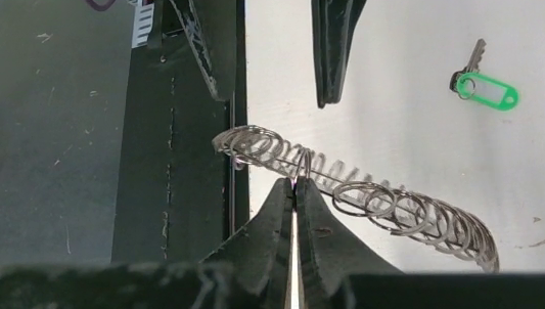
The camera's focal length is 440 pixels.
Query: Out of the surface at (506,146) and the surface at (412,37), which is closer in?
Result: The surface at (506,146) is closest.
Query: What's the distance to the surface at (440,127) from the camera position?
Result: Somewhere near 356 millimetres.
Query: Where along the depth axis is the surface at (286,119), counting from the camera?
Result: It's roughly 416 millimetres from the lens.
